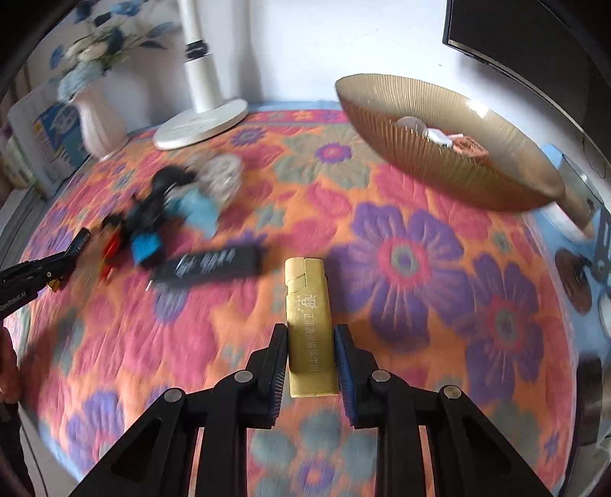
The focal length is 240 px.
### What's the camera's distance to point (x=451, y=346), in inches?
Somewhere near 5 in.

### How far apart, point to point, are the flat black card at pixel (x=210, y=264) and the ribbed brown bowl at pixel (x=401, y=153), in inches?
approx 6 in

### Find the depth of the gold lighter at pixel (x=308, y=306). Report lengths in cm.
12 cm.

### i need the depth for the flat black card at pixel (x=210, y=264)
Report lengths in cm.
14 cm or so.

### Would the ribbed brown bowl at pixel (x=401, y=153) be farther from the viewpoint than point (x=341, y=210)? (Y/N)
N

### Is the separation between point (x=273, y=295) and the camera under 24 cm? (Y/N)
Y

